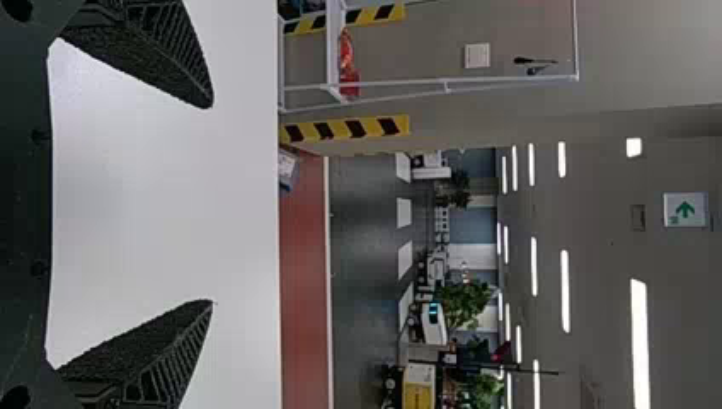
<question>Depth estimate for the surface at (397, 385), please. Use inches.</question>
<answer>202.3 in</answer>
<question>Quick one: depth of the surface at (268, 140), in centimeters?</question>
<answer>46.8 cm</answer>
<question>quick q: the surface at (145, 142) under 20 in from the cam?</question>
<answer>yes</answer>
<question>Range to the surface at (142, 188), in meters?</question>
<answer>0.279 m</answer>
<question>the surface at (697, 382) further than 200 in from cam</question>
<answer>no</answer>
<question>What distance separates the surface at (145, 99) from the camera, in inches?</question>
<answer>11.2 in</answer>
